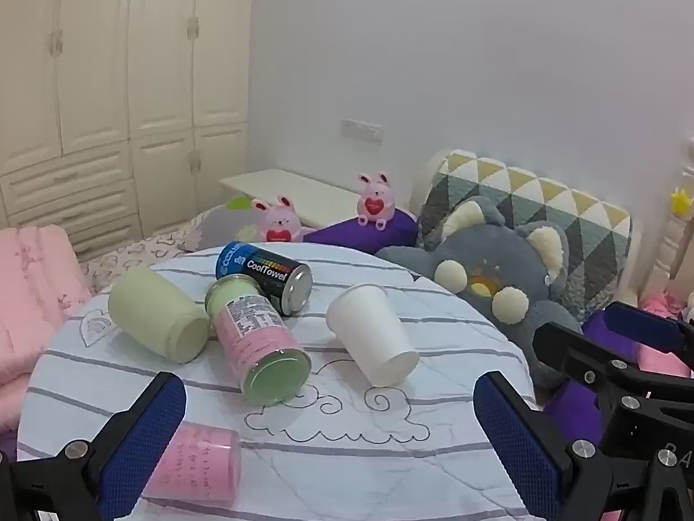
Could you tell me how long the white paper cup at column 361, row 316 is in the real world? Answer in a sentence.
The estimated length of the white paper cup at column 361, row 316 is 10.3 centimetres.

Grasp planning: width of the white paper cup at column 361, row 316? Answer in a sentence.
The true width of the white paper cup at column 361, row 316 is 5.8 centimetres.

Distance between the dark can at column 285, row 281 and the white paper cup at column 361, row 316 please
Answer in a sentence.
The 3D distance between the dark can at column 285, row 281 and the white paper cup at column 361, row 316 comes to 10.2 centimetres.

